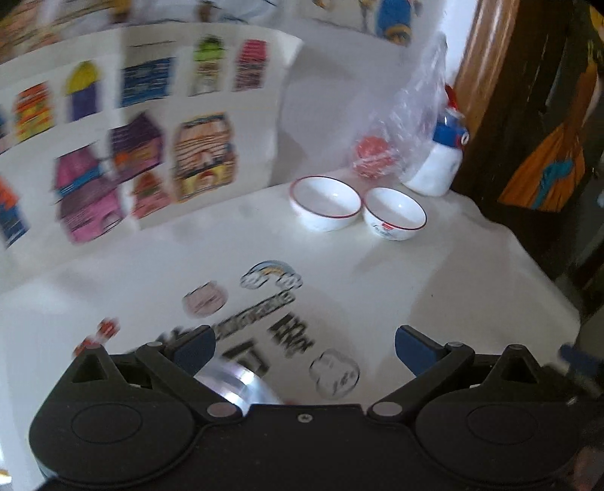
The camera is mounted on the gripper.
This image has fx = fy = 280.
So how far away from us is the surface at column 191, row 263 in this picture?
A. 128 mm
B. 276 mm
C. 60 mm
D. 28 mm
B
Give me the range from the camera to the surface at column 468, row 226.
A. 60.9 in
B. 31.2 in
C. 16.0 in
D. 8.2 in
C
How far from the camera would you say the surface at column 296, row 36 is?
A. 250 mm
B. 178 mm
A
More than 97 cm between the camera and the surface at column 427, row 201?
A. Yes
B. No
B
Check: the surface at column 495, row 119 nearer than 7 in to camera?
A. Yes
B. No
B
